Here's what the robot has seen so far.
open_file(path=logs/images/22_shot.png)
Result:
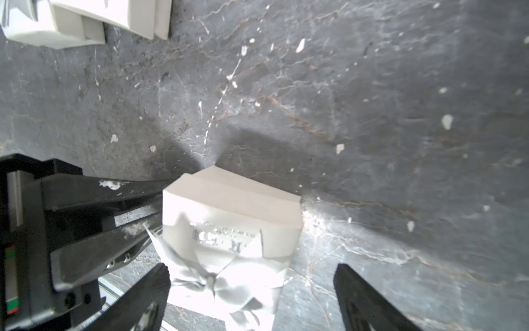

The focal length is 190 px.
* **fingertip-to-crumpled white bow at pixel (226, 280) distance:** 23 mm
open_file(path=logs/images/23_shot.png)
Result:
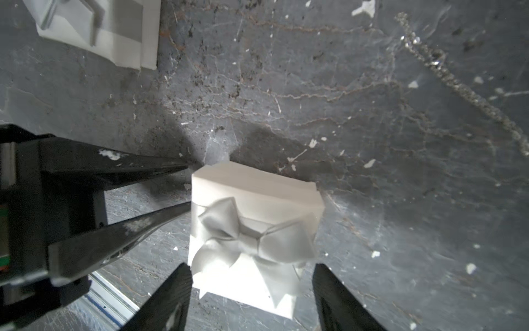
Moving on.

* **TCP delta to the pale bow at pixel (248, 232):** 8 mm left; 12 mm up; 14 mm forward
